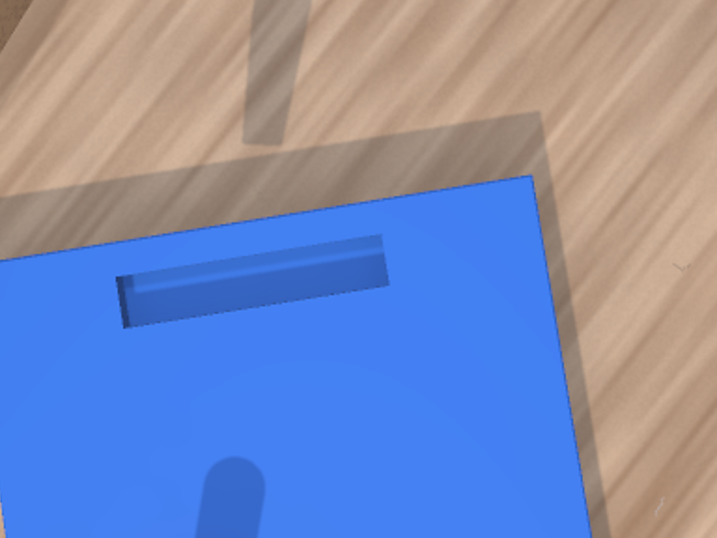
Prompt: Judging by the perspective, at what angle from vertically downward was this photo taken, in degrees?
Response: 4

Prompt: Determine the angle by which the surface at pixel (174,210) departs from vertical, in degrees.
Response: 90

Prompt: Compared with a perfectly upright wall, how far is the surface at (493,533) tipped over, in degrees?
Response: 90

